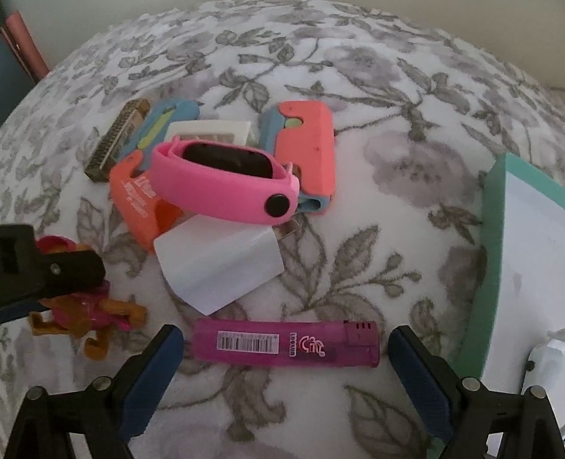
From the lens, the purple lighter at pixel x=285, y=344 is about 10 cm away.
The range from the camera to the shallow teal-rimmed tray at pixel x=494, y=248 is 10 cm.
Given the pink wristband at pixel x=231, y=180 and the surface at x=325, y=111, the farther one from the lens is the surface at x=325, y=111.
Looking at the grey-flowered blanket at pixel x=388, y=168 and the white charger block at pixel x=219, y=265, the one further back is the grey-flowered blanket.
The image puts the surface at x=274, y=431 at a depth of 9 cm.
